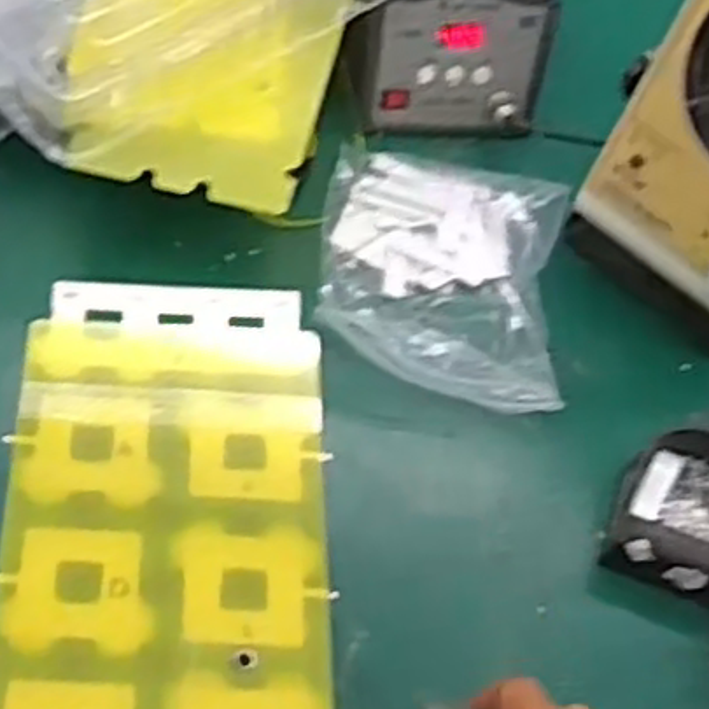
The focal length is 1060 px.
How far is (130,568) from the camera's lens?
43.0cm

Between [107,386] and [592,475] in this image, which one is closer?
[107,386]

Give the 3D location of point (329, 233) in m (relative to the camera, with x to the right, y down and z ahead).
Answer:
(-0.018, -0.079, 0.730)

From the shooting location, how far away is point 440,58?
79.3cm

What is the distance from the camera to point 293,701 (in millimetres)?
406

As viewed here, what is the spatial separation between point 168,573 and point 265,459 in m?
0.071

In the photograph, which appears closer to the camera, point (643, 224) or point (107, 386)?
point (107, 386)

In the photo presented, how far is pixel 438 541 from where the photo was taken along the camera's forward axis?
625 millimetres

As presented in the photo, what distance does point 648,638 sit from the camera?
59.5 centimetres

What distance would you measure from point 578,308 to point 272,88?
0.241 metres

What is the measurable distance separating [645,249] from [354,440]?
21.9cm

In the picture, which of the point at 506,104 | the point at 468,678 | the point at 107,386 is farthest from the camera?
the point at 506,104

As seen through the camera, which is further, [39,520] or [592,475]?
[592,475]

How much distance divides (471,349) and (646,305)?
13.0 centimetres

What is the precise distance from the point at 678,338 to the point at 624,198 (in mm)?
103

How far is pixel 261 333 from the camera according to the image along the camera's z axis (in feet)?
1.699

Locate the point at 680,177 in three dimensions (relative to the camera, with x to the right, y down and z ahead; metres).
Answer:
(0.188, -0.100, 0.678)

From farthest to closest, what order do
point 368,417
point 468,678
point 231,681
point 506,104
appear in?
point 506,104, point 368,417, point 468,678, point 231,681

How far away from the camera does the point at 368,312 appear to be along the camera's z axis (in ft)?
2.270

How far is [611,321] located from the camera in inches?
28.77

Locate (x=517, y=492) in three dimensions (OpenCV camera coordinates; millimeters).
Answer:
(96, 83, 644)

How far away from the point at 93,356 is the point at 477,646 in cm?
26.6

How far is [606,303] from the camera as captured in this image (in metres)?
0.735
